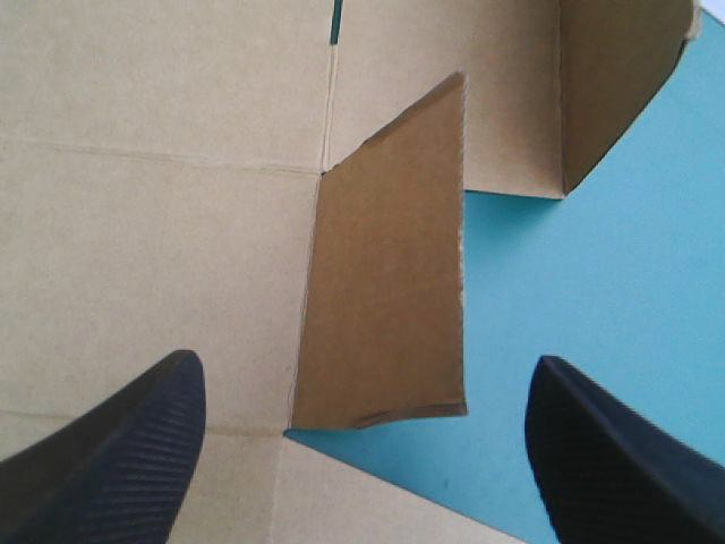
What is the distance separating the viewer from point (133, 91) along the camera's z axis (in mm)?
236

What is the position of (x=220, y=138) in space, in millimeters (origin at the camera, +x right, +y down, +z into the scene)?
(-58, -44, 233)

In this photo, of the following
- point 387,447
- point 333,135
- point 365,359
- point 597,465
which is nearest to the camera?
point 597,465

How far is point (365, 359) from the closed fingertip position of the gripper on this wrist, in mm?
50

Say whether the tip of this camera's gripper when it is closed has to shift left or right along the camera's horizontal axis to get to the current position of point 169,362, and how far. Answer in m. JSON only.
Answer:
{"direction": "left", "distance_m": 0.039}

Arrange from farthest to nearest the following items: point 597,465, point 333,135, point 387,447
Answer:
point 333,135 > point 387,447 > point 597,465

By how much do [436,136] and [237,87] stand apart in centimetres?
11.1

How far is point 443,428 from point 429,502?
25 millimetres

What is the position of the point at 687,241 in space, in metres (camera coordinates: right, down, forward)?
(0.139, -0.002, 0.241)

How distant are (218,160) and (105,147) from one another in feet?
0.145

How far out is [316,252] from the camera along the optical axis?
0.718 ft

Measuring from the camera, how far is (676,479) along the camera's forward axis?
75mm

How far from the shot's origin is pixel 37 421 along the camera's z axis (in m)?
0.194

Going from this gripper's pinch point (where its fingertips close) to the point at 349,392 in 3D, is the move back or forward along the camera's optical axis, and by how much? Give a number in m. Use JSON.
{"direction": "forward", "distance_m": 0.053}

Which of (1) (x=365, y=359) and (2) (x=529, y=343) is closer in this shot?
(1) (x=365, y=359)

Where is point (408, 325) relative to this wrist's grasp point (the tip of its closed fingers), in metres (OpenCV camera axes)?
(0.012, -0.010, 0.035)

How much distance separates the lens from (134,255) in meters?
0.214

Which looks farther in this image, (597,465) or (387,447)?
(387,447)

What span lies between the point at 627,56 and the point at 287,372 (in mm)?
160

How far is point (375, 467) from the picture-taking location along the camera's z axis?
20.0cm

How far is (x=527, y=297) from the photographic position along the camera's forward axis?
226mm

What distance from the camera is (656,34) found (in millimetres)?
165

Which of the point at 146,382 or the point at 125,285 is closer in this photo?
the point at 146,382

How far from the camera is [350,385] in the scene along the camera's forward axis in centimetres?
17.6

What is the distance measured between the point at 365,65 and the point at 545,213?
0.336 feet

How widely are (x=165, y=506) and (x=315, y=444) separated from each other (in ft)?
0.338

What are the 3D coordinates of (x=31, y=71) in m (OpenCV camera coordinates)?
(-0.136, -0.072, 0.234)
